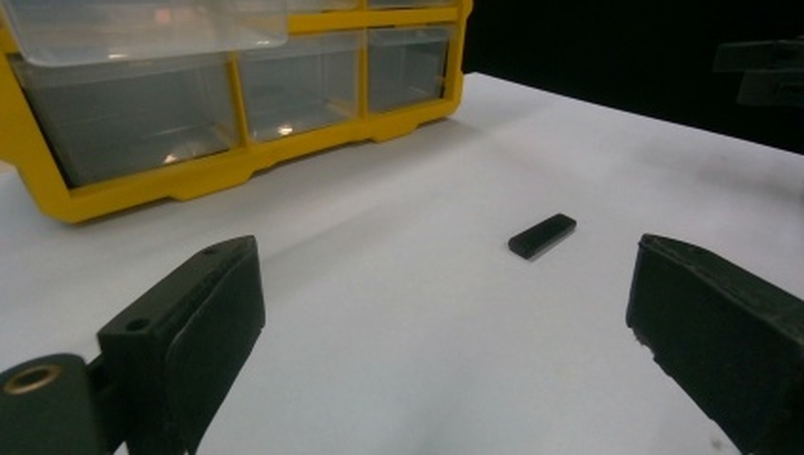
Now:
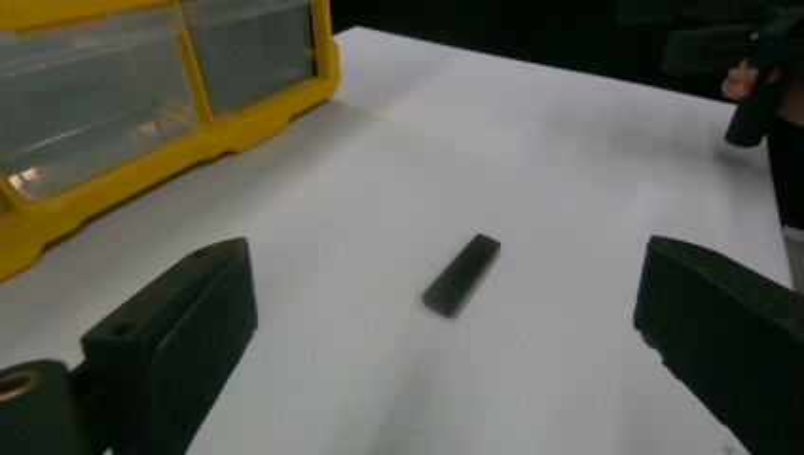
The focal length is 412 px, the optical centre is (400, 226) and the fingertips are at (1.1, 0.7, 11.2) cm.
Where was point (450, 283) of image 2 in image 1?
[532, 236]
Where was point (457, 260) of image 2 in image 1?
[540, 224]
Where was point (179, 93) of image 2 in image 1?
[345, 94]
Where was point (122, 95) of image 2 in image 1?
[305, 92]
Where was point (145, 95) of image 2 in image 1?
[319, 94]
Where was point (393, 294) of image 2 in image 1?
[483, 241]
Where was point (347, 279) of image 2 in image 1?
[451, 226]
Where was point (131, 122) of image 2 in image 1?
[309, 110]
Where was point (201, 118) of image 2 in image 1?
[359, 112]
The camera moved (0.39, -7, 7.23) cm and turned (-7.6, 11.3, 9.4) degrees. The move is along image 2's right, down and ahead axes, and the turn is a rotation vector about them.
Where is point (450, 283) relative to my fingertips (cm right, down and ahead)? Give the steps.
In image 1: (532, 236)
Lens distortion: small
With the camera's turn undone = (532, 236) rotated by (7.6, -11.3, -9.4) degrees = (443, 167)
Shift in y = 167 - 283 = -116 px
Pixels from centre = 167 - 226 = -59 px
Depth = (focal length × move down - pixels from centre × move ahead) / shift = (412 × (-7) - (-59) × 7.23) / (-116) = (-2884 - (-426.57)) / (-116) = -2457.43 / (-116) = 21.2 cm
Right of the camera = (x - centre x) × depth / focal length = (450 - 400) × 21.2 / 412 = 2.6 cm
Down from the camera = (y - centre y) × depth / focal length = (283 - 226) × 21.2 / 412 = 2.9 cm
Offset = (right, down, depth) - fingertips = (2.6, 2.9, 21.2) - (1.1, 0.7, 11.2) = (1.5, 2.2, 10.0) cm
Between the fingers? no
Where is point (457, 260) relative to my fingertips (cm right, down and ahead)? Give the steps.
In image 1: (540, 224)
Lens distortion: small
With the camera's turn undone = (540, 224) rotated by (7.6, -11.3, -9.4) degrees = (449, 155)
Shift in y = 155 - 260 = -105 px
Pixels from centre = 155 - 226 = -71 px
Depth = (focal length × move down - pixels from centre × move ahead) / shift = (412 × (-7) - (-71) × 7.23) / (-105) = (-2884 - (-513.33)) / (-105) = -2370.67 / (-105) = 22.6 cm
Right of the camera = (x - centre x) × depth / focal length = (457 - 400) × 22.6 / 412 = 3.1 cm
Down from the camera = (y - centre y) × depth / focal length = (260 - 226) × 22.6 / 412 = 1.9 cm
Offset = (right, down, depth) - fingertips = (3.1, 1.9, 22.6) - (1.1, 0.7, 11.2) = (2.0, 1.2, 11.4) cm
Between the fingers? no
